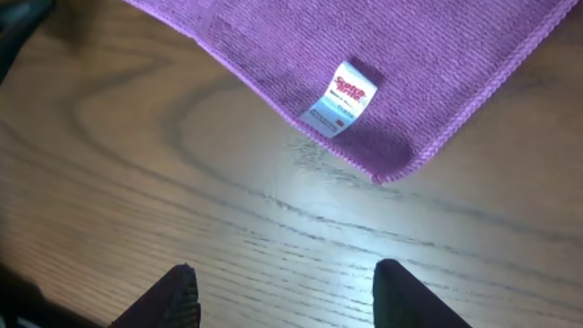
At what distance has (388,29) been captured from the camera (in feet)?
0.634

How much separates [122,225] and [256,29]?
16.7 cm

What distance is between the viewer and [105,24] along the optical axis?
0.267m

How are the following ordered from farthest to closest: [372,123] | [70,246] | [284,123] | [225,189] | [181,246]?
[70,246]
[181,246]
[225,189]
[284,123]
[372,123]

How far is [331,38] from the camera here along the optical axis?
0.205 m

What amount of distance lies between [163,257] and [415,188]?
0.171m

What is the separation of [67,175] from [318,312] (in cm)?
20.8

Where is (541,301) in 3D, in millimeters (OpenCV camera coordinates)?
(106, 58, 187)

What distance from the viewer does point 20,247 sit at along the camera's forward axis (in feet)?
1.163

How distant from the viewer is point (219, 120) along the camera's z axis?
24.2cm

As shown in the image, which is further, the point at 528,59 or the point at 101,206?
the point at 101,206

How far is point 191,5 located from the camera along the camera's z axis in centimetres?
22.7

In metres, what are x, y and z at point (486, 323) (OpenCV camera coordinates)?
(0.088, 0.072, 0.200)

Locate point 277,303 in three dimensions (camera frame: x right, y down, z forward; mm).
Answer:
(-8, 80, 248)

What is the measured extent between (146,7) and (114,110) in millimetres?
80

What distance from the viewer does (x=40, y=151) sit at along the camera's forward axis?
32.0 centimetres

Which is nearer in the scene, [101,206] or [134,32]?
[134,32]

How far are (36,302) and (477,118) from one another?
369 millimetres

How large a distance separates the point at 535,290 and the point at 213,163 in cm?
17.1

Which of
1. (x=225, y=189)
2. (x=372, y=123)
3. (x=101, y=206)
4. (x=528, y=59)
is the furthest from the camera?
(x=101, y=206)

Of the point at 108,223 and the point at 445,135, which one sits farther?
the point at 108,223

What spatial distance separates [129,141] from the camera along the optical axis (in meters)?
0.277

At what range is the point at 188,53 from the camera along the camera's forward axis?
0.243 metres
